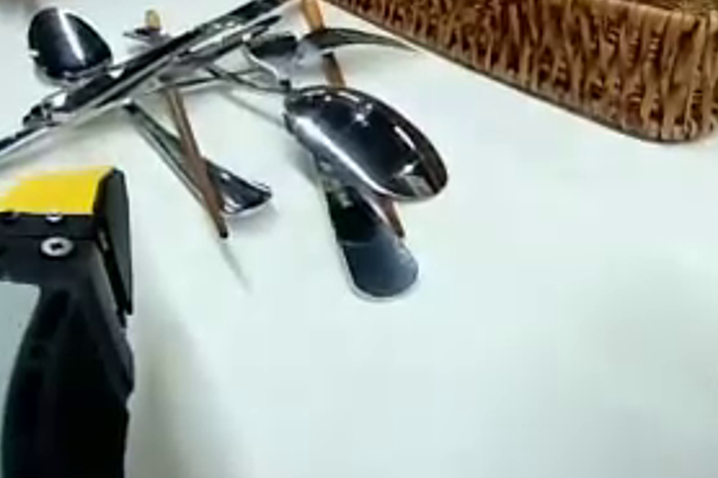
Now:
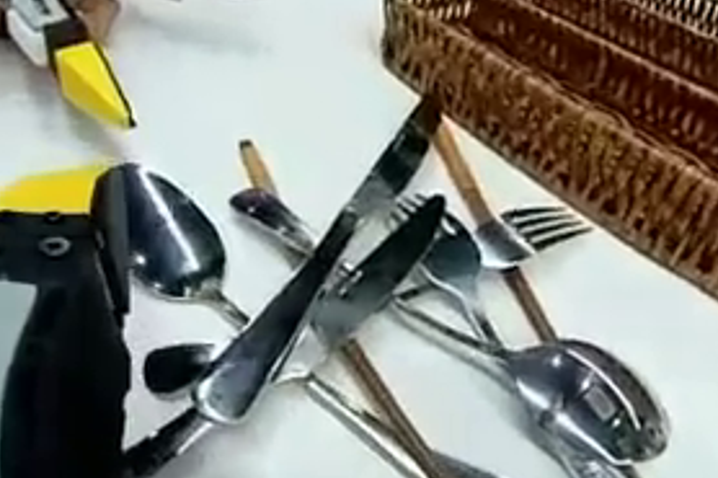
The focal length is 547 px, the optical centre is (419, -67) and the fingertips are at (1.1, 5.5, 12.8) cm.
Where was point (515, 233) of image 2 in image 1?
[335, 34]
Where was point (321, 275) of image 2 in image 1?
[169, 50]
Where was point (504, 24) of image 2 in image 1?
out of view
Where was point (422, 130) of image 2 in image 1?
out of view
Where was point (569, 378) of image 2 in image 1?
[340, 109]
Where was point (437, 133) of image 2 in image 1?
[305, 1]
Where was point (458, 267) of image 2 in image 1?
[278, 52]
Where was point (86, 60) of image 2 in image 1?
out of view
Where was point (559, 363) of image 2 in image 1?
[331, 99]
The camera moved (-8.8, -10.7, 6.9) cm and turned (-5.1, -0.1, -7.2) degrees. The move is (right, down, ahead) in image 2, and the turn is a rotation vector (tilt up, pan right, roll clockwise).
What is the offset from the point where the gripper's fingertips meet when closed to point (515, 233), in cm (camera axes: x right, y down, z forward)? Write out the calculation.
Match in image 1: (335, 34)
Lens distortion: too large to triangulate
Depth by eye: about 20.6 cm
Right of the camera: about 4.1 cm
Down from the camera: about 12.9 cm
Offset = (right, down, depth) - fingertips = (4.1, 12.9, 20.6) - (1.1, 5.5, 12.8) = (3.0, 7.4, 7.8) cm
Would the fingertips close on that exact spot? no
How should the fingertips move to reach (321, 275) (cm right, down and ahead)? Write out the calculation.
Match in image 1: (169, 50)
Lens distortion: too large to triangulate
Depth by eye: about 17.1 cm
Right of the camera: about -3.6 cm
Down from the camera: about 12.7 cm
Offset = (right, down, depth) - fingertips = (-3.6, 12.7, 17.1) - (1.1, 5.5, 12.8) = (-4.7, 7.2, 4.3) cm
Would the fingertips close on that exact spot? no
